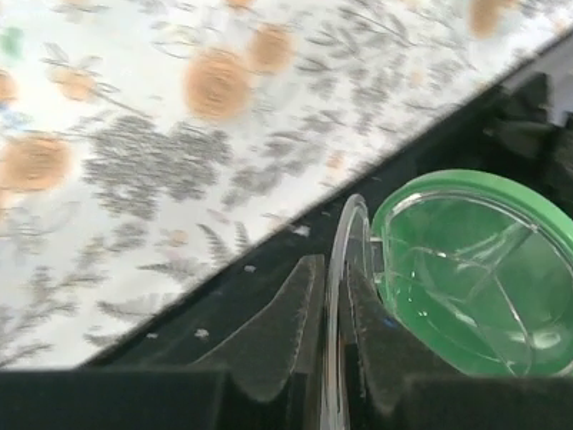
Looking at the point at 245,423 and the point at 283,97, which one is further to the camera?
the point at 283,97

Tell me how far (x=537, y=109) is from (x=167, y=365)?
421 mm

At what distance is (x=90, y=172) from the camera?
0.974 ft

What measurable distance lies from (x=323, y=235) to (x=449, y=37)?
0.620 ft

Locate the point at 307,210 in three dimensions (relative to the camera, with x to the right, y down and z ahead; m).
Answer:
(0.016, -0.003, 0.400)

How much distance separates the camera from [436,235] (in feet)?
0.60

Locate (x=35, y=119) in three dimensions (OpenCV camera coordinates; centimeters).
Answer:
(-11.8, -4.5, 27.3)

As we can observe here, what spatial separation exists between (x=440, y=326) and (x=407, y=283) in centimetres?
1.9

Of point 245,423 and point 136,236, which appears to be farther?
point 136,236

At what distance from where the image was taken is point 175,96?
1.024 feet

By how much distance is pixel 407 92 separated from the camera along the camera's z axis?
1.399ft

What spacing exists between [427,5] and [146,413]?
42.9cm

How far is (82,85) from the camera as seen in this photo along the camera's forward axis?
0.924 feet

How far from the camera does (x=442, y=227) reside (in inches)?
7.11

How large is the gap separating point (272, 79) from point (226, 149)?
5.2 centimetres

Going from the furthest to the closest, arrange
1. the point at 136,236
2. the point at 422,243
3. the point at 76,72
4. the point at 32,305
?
the point at 136,236 → the point at 32,305 → the point at 76,72 → the point at 422,243

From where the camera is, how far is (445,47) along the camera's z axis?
1.437 ft

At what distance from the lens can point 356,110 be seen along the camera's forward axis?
399mm

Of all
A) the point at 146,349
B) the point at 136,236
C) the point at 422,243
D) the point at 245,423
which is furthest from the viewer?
the point at 146,349

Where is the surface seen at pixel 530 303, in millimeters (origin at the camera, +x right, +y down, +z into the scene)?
(83, 30, 183)

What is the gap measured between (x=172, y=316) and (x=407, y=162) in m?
0.22

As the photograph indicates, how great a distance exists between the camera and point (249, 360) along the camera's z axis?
82 millimetres
